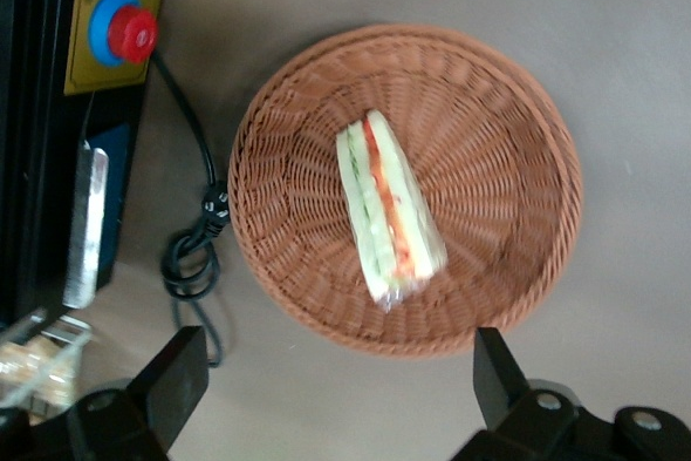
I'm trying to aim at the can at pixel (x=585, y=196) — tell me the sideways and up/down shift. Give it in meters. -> I can't see the can here.
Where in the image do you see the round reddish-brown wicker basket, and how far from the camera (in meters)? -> (x=271, y=135), 0.391 m
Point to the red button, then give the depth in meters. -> (x=130, y=34), 0.329 m
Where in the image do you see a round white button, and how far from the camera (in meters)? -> This photo doesn't show any round white button.
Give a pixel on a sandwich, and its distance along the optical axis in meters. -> (x=389, y=208), 0.334 m
